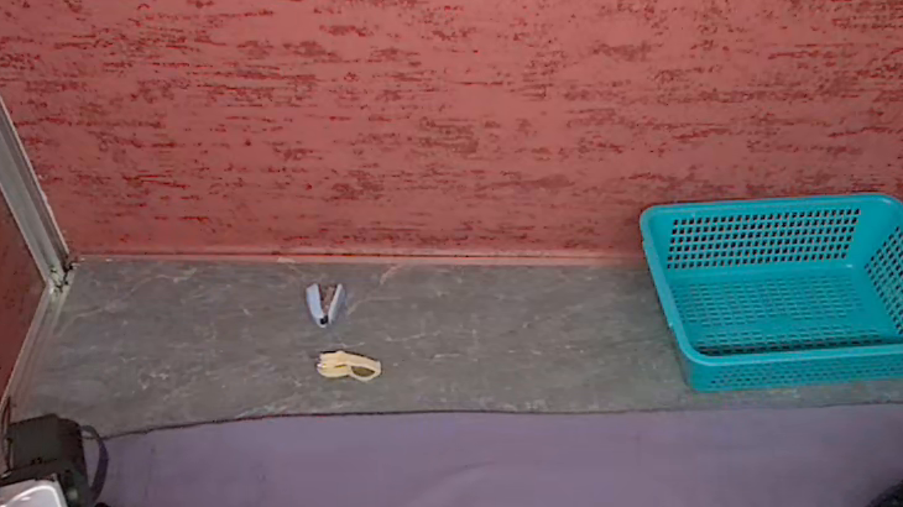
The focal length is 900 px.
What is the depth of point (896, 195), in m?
1.177
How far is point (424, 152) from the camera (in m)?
1.126
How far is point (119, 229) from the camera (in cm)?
123.6
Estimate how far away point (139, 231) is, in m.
1.237
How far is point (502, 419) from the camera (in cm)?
110.0
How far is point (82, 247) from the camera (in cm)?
126.5
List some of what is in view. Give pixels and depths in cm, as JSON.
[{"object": "teal plastic basket", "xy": [804, 287], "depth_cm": 121.4}, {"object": "small blue grey clip", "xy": [320, 299], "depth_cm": 117.1}]
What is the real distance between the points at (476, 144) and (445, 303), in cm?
21.7
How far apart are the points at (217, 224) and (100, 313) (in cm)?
19.5
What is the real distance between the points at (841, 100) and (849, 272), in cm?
25.2
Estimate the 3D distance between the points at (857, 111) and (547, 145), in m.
0.374
